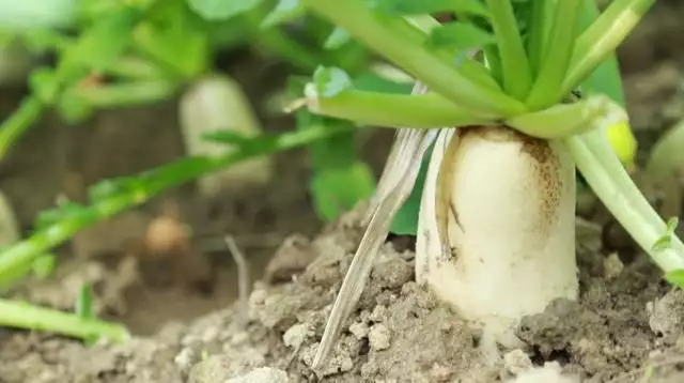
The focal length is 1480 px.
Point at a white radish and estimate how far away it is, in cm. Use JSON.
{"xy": [497, 227], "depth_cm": 66.1}
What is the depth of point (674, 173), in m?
0.81
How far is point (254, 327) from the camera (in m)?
0.74
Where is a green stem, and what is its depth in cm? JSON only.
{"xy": [392, 108], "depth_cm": 62.9}
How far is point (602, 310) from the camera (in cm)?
67.4
